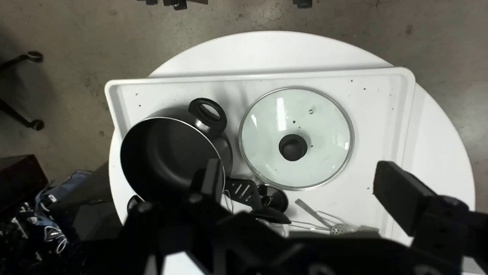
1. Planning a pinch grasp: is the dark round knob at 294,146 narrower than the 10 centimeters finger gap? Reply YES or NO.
YES.
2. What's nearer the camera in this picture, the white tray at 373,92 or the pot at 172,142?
The white tray.
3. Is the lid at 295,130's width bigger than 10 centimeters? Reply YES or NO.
YES.
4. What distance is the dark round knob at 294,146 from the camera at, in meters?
0.575 meters.
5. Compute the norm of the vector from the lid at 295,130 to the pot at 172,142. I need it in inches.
12.2 inches.
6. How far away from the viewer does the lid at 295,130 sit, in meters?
0.615 meters.
